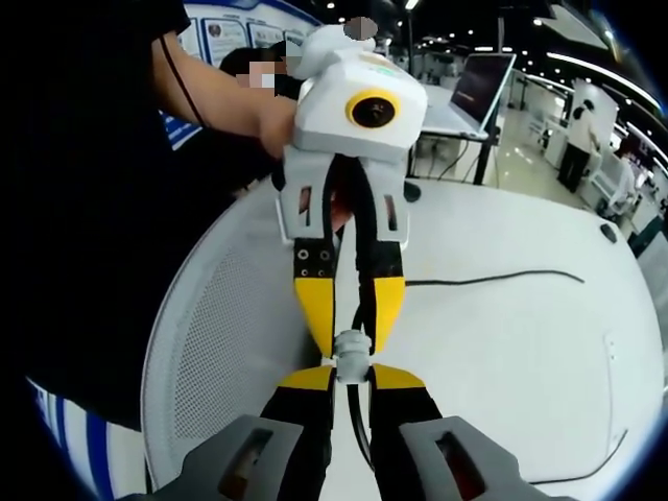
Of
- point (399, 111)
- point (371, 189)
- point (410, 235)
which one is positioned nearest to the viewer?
point (399, 111)

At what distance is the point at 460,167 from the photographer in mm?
1749

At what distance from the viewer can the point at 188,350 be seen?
167mm

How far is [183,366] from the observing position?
15.2 centimetres

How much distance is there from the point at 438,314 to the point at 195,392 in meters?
0.324

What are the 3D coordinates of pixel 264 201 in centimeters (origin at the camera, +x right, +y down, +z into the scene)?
(-10.9, -8.0, 28.2)

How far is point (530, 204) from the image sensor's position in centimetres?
45.0

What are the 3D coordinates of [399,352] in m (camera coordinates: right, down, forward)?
(0.073, 0.122, 0.268)

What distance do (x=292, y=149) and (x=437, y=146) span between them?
8.804ft

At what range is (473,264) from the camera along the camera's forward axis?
0.346 m

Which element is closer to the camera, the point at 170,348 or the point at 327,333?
the point at 327,333

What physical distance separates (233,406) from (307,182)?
0.791ft

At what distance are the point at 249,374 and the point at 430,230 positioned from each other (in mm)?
389

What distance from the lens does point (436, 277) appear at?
0.337 meters

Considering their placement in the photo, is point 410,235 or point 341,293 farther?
point 410,235

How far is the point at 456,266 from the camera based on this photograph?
1.138 feet

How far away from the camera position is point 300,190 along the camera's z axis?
0.128m
